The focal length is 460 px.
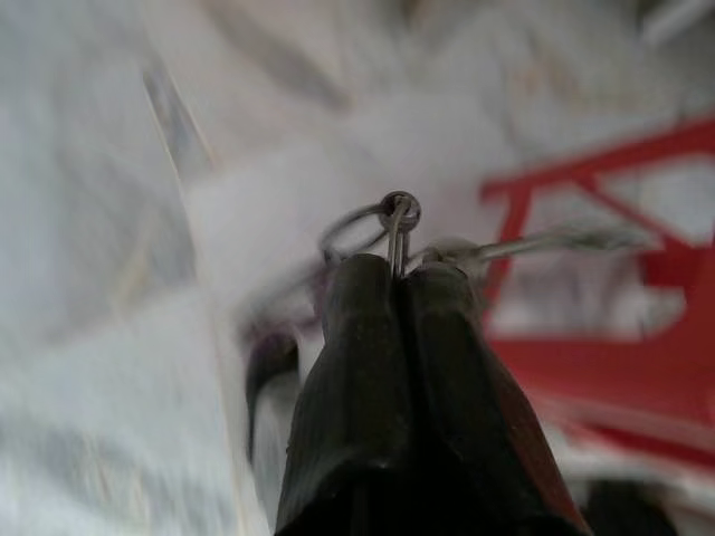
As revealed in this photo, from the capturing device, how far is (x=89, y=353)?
1.881ft

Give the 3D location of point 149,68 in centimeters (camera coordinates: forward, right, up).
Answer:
(62.7, -29.6, 27.4)

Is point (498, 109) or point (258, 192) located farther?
point (498, 109)

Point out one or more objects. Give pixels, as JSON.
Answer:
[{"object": "wire ring", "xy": [375, 223]}]

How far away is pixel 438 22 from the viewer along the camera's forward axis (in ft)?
2.55

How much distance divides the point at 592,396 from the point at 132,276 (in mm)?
547

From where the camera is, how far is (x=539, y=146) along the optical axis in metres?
0.78

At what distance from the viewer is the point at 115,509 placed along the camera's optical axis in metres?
0.56

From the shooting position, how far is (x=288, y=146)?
2.160 feet

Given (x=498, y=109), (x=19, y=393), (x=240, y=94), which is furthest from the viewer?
(x=498, y=109)

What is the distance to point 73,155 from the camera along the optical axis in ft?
1.94

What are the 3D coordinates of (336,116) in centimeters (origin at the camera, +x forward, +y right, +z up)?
(68.9, -3.8, 22.6)

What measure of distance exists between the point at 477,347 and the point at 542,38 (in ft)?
2.95

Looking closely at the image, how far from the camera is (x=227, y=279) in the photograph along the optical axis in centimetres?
61.8

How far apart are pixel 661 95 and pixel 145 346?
97.2 centimetres

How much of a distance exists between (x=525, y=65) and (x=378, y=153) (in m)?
0.33

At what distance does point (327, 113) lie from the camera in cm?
68.4
